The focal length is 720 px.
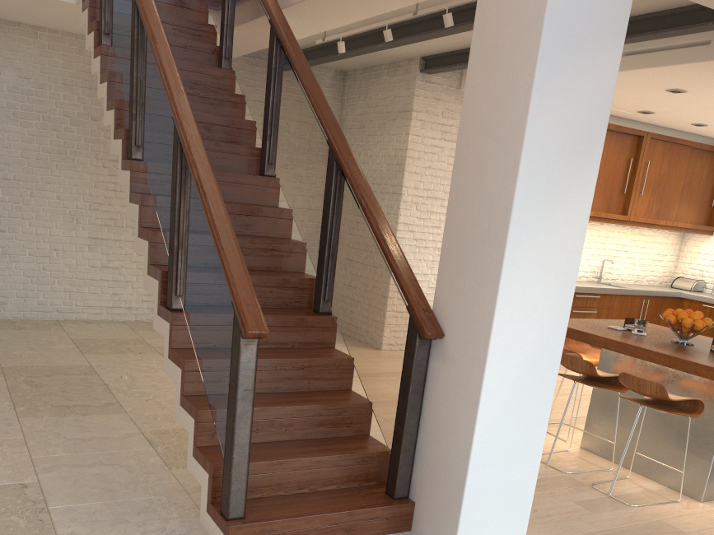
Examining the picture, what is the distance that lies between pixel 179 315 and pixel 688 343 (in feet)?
10.8

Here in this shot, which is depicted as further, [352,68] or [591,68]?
[352,68]

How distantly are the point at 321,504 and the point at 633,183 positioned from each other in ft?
22.7

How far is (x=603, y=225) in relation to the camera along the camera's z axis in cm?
945

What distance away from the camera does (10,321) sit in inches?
292

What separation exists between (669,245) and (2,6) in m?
8.34

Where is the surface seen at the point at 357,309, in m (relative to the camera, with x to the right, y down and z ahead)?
(0.00, 0.23, 3.98)

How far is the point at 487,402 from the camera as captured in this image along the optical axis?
10.4ft

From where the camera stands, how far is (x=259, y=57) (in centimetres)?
534

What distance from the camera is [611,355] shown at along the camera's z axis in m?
5.13

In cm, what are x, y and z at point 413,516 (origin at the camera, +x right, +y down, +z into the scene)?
(29, 125, 350)

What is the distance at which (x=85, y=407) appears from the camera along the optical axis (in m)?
4.88

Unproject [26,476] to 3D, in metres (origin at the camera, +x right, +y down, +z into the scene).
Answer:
(-1.76, 1.09, 3.64)

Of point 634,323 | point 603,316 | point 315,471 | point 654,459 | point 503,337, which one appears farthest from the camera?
point 603,316

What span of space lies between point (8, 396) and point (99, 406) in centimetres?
64

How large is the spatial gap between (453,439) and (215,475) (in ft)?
3.68

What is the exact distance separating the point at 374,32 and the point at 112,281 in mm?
3772

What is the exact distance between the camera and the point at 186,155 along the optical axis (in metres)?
3.61

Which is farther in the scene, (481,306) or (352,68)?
(352,68)

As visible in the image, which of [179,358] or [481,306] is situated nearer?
[481,306]

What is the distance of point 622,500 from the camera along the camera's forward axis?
14.1 ft

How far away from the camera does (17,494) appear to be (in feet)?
11.2

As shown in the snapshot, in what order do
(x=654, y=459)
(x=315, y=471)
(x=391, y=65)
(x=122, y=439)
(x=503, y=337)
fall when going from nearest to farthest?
(x=503, y=337) → (x=315, y=471) → (x=122, y=439) → (x=654, y=459) → (x=391, y=65)
